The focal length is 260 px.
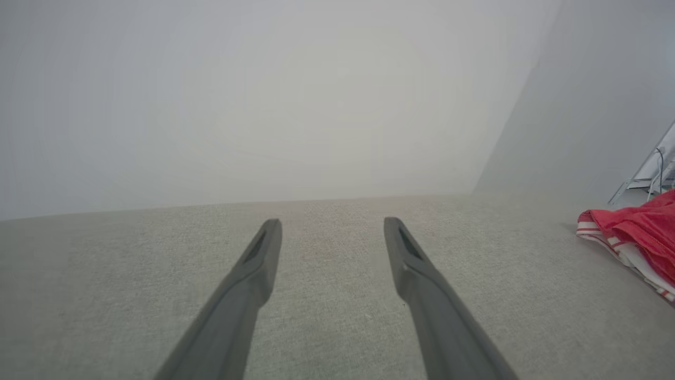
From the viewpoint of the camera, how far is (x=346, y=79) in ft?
1.51

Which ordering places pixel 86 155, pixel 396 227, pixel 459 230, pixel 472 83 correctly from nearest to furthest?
pixel 396 227 → pixel 459 230 → pixel 86 155 → pixel 472 83

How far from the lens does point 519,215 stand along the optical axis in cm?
37.4

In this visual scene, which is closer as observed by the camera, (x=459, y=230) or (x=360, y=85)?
(x=459, y=230)

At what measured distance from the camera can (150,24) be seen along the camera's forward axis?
0.34 metres

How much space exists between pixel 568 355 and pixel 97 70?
2.056 feet

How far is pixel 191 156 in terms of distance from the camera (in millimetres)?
457

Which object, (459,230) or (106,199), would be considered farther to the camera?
(106,199)

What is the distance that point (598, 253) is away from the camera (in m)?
0.32

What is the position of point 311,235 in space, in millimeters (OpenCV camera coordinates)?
(-27, 34, 267)

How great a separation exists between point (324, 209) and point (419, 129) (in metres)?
0.36

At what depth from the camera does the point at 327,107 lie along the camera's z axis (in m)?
0.48

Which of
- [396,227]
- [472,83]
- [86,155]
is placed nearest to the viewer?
[396,227]

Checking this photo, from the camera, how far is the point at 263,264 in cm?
8.4

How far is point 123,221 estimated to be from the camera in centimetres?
25.6

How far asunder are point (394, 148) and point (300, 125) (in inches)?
8.63

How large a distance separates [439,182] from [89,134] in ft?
2.37

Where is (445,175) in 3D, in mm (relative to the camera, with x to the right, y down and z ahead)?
(282, -71, 672)

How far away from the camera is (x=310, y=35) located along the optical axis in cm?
40.4

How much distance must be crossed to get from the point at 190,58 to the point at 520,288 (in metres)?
0.51

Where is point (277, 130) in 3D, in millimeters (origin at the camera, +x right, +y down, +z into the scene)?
(-110, -134, 475)

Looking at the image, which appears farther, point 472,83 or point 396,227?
point 472,83

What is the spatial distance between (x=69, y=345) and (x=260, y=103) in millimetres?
392
